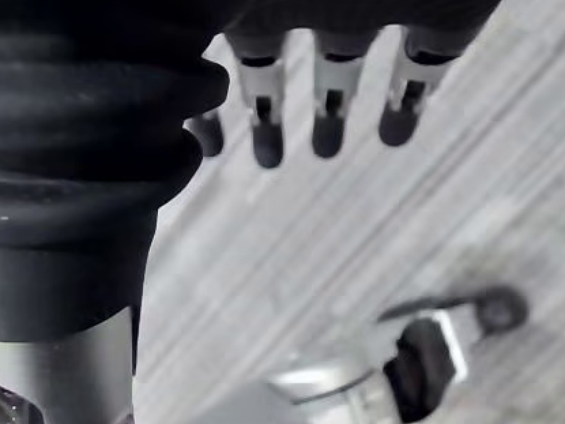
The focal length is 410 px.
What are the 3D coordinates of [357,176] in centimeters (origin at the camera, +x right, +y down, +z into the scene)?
(11.1, -5.2, 60.1)

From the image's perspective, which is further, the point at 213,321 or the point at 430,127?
the point at 213,321

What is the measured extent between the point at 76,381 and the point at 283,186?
1.777 ft

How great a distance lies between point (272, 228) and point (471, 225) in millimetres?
290

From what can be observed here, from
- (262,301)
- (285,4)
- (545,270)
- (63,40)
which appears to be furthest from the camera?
(262,301)

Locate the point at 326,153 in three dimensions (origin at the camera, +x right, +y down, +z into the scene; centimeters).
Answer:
(2.1, -2.8, 19.5)

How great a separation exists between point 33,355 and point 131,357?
3.2 centimetres

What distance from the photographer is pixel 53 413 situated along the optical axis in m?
0.122

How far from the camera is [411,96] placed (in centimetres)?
14.4

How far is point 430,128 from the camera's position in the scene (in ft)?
1.846

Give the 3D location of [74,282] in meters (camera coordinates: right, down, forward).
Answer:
(-0.040, 0.014, 0.081)

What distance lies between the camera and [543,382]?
19.81 inches

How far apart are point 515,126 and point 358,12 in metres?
0.523

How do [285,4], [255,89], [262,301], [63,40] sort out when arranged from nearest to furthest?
[63,40] → [285,4] → [255,89] → [262,301]

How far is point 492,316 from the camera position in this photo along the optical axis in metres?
0.527

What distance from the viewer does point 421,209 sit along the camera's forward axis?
0.564 m

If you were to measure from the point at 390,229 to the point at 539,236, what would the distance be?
0.187m

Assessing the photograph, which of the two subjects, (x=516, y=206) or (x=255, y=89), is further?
(x=516, y=206)

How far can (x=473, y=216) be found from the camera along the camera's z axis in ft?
1.766

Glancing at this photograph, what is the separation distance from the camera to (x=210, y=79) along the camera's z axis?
0.216 ft

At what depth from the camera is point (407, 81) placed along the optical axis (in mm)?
136

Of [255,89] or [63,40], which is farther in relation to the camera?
[255,89]

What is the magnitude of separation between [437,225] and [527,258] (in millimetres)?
116
